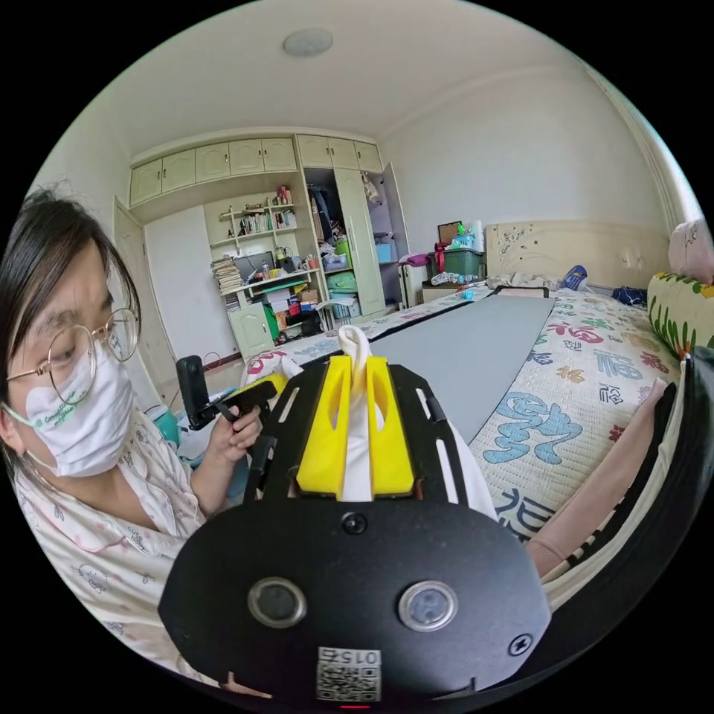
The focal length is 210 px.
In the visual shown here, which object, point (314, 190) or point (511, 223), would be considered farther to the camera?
point (314, 190)

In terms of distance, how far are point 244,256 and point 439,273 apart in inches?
145.27

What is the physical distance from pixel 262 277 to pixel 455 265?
3.237 m

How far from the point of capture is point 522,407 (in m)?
0.428

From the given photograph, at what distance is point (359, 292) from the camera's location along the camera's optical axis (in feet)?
13.617

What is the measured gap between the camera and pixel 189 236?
2.929 metres

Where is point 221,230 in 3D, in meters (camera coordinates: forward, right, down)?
(3.223, -2.700, -2.671)

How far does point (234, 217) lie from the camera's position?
3199 millimetres

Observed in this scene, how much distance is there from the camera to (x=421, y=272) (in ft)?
11.446

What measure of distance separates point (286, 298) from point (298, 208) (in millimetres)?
1870

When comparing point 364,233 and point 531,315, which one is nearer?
point 531,315

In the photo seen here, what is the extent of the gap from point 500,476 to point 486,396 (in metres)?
0.237

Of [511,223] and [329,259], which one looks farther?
[329,259]

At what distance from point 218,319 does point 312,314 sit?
1.995 meters

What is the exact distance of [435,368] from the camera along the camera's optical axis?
0.687 meters

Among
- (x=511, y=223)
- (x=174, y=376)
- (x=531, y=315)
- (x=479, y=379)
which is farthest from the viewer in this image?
(x=174, y=376)

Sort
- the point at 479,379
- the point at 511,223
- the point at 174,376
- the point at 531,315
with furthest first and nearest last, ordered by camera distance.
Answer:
the point at 174,376 > the point at 511,223 > the point at 531,315 > the point at 479,379

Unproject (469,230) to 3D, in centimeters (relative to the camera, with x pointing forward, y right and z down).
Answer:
(276.4, 186.5, -216.7)

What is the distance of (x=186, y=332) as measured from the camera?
11.306 feet

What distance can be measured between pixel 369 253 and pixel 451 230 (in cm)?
168.8

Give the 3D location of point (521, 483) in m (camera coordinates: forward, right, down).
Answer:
(0.273, 0.298, 0.214)

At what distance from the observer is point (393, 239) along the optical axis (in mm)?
4223

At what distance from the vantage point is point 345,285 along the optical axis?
4.048 m
